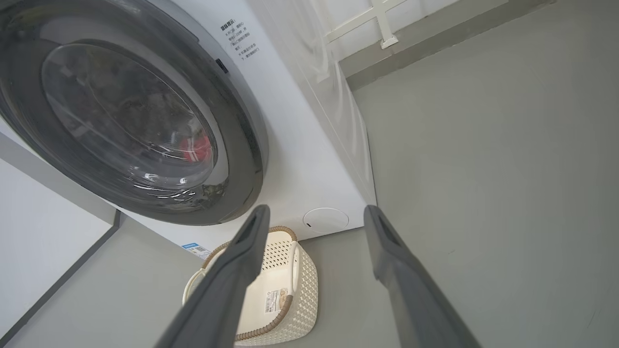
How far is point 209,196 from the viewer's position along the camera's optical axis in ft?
1.53

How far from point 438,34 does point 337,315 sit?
962 mm

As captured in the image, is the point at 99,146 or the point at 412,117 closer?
the point at 99,146

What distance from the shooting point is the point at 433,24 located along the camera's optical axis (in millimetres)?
898

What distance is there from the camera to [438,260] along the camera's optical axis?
0.44 m

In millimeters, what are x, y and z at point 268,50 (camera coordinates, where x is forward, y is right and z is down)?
(296, -51, -155)

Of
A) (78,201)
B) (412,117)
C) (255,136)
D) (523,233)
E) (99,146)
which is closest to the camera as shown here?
(255,136)

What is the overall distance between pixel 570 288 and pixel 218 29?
59.2 cm

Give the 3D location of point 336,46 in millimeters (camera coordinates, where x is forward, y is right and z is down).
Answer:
(1047, 120, -568)

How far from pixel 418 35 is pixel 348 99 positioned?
1.771 ft

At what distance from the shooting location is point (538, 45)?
649mm

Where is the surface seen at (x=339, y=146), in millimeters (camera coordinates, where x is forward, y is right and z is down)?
(421, 54, -49)

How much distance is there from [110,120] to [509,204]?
2.672ft

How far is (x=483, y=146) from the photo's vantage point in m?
0.54

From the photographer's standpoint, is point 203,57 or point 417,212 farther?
point 417,212

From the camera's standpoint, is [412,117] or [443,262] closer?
[443,262]

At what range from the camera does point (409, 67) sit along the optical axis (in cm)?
92.6

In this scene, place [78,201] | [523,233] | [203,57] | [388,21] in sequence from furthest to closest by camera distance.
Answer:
[78,201]
[388,21]
[523,233]
[203,57]

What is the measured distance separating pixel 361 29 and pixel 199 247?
102.2 centimetres

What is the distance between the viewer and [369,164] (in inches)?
24.71

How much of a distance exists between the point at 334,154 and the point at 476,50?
0.75 m

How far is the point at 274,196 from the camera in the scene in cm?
50.2

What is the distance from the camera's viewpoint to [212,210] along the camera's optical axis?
0.49 m
